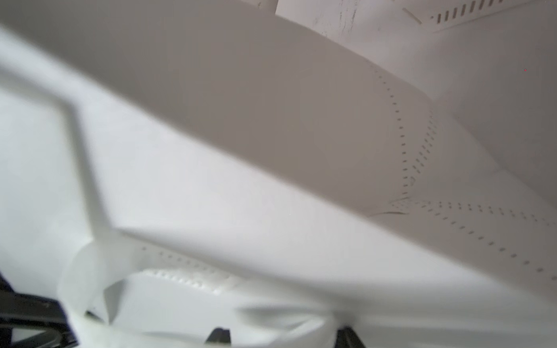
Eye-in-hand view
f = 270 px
Measured from the camera, the surface at (x=402, y=52) is 26.6cm away.
Measured from the camera, the surface at (x=524, y=151) is 16.5cm away.
Taking depth into account, the surface at (x=402, y=52) and the surface at (x=11, y=175) are 29.4cm apart.
Of the surface at (x=431, y=25) and the surface at (x=141, y=194), the one nearer the lens is the surface at (x=141, y=194).
Measured from the camera, the surface at (x=11, y=175) is 6.5cm away.
The distance between the lens and the surface at (x=552, y=4) is 17.1cm.
The surface at (x=387, y=21) is at a depth of 29.4cm.
